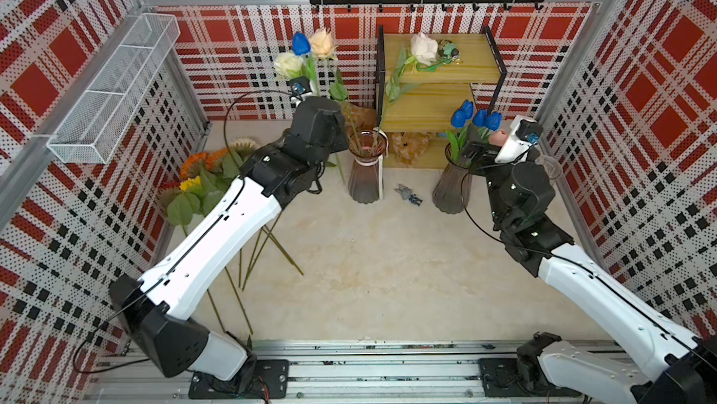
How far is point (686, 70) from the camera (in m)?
0.723
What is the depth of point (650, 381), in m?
0.427
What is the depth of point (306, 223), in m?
0.993
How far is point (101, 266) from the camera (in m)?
0.789
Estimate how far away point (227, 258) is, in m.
0.460
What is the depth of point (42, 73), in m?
0.649
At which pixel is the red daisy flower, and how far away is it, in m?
(166, 191), 1.008 m
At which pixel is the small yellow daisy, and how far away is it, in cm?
(182, 187), 100.8 cm
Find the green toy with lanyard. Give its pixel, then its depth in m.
(447, 53), 0.895 m
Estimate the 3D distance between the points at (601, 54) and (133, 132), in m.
1.262
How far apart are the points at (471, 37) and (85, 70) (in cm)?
94.9
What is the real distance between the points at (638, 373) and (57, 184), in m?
1.006
